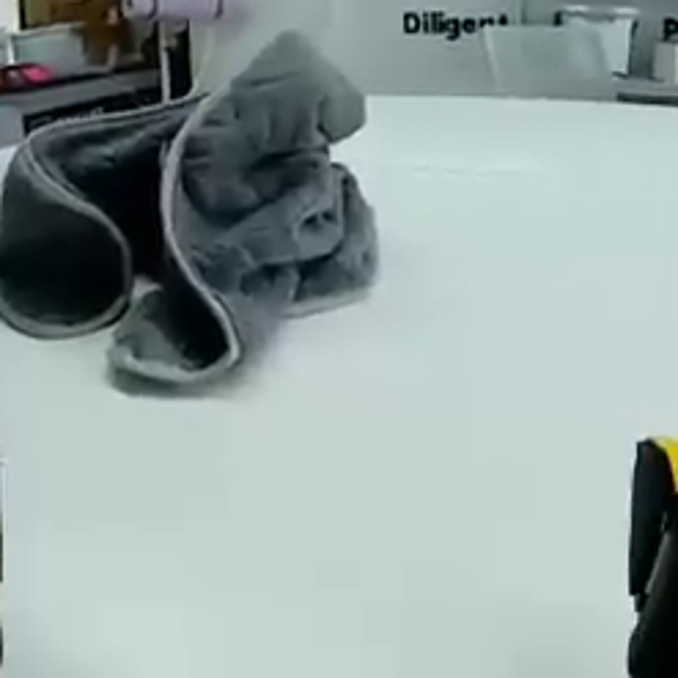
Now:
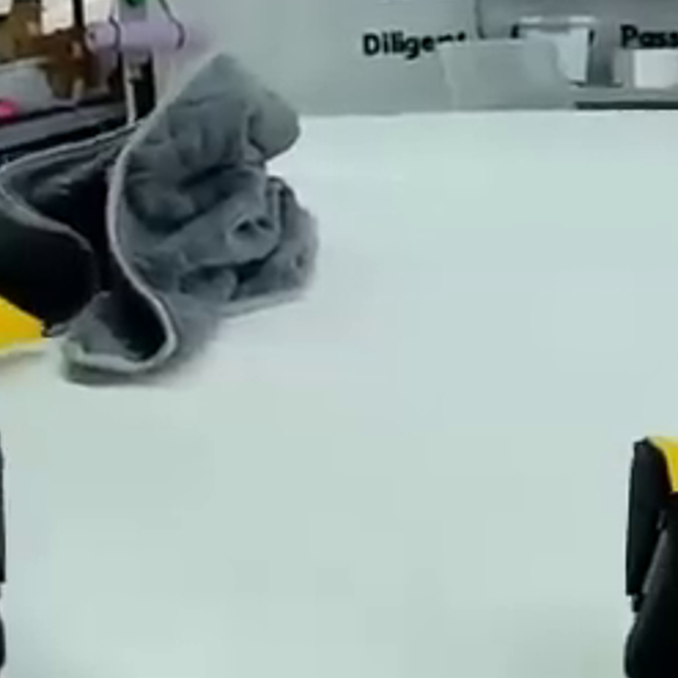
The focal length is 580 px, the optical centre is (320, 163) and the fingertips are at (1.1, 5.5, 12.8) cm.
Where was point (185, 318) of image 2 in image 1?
[247, 322]
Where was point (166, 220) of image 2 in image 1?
[227, 211]
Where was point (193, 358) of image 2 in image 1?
[254, 366]
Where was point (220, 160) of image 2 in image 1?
[287, 147]
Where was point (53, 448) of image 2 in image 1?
[83, 453]
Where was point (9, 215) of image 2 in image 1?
[36, 190]
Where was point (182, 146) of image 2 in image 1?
[249, 131]
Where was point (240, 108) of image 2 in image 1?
[310, 91]
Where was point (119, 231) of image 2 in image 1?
[174, 222]
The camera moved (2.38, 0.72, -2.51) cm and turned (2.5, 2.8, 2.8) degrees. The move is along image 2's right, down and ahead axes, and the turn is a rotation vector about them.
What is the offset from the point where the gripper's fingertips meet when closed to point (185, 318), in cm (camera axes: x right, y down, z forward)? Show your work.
Same point in image 1: (247, 322)
Lens distortion: too large to triangulate
Depth ~ 26.2 cm
Right of the camera ~ -6.4 cm
Down from the camera ~ 7.4 cm
From the fingertips = (right, down, depth) - fingertips = (-6.4, 7.4, 26.2) - (1.1, 5.5, 12.8) = (-7.5, 1.9, 13.4) cm
Between the fingers? no
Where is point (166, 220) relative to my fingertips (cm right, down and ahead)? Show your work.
Same point in image 1: (227, 211)
Lens distortion: too large to triangulate
Depth ~ 30.1 cm
Right of the camera ~ -8.2 cm
Down from the camera ~ 3.1 cm
From the fingertips = (right, down, depth) - fingertips = (-8.2, 3.1, 30.1) - (1.1, 5.5, 12.8) = (-9.3, -2.4, 17.3) cm
Between the fingers? no
